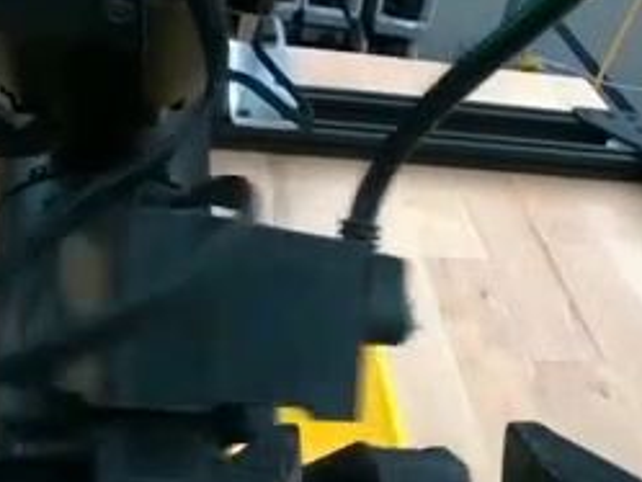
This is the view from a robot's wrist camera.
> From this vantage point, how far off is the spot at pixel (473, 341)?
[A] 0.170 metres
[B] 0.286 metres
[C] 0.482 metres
C
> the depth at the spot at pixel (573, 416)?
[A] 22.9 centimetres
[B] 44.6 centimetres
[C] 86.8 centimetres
B
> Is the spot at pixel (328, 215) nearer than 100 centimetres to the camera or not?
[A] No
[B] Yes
B
